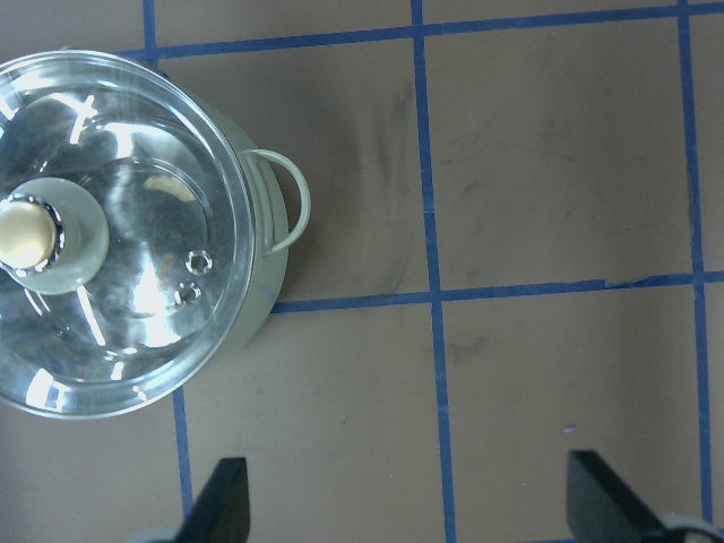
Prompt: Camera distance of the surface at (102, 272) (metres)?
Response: 0.377

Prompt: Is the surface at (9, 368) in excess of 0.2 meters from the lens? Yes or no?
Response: Yes.

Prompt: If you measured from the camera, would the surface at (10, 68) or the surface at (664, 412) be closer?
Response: surface at (10, 68)

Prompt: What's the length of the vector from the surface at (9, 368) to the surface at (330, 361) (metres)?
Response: 0.246

